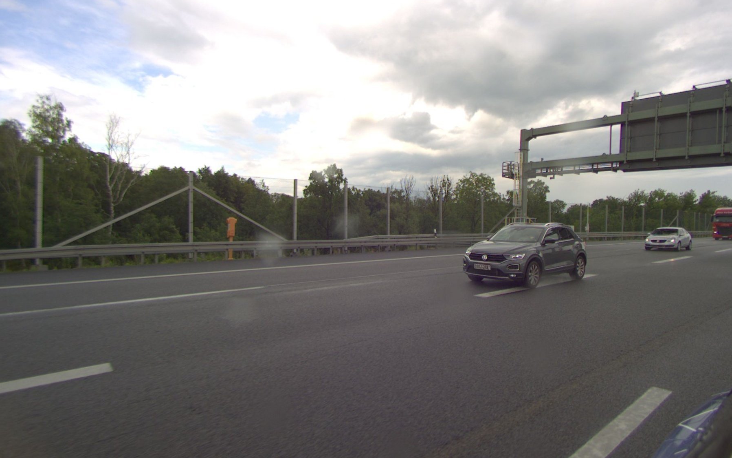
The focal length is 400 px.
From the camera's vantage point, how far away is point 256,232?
64.2 metres

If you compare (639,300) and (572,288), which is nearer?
(639,300)

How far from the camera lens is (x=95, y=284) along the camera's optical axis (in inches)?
383

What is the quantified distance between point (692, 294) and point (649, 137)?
28.4m

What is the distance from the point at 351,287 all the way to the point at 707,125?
3249 cm

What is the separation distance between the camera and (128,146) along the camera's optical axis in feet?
153

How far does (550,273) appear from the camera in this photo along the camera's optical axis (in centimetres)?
1023

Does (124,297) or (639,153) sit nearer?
(124,297)

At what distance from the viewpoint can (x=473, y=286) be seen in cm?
967

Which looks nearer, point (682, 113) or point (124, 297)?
point (124, 297)

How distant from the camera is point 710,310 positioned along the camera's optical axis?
6989mm

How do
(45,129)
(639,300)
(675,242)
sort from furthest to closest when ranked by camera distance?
(45,129), (675,242), (639,300)

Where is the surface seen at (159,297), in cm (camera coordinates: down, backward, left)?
(127, -791, 403)

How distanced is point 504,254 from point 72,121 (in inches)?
2021

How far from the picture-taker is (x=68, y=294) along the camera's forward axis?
8.20 meters

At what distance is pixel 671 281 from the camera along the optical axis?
34.6ft

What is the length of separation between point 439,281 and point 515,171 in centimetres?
3081

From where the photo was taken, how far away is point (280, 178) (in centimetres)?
2378

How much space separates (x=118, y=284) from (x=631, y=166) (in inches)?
1413

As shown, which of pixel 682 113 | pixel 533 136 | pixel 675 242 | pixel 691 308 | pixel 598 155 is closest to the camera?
pixel 691 308

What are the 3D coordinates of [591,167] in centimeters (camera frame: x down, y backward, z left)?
(-506, -3470, -1939)

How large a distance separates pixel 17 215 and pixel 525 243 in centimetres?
4615

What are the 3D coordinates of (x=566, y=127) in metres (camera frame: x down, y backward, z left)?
(-8.59, -35.34, -17.53)
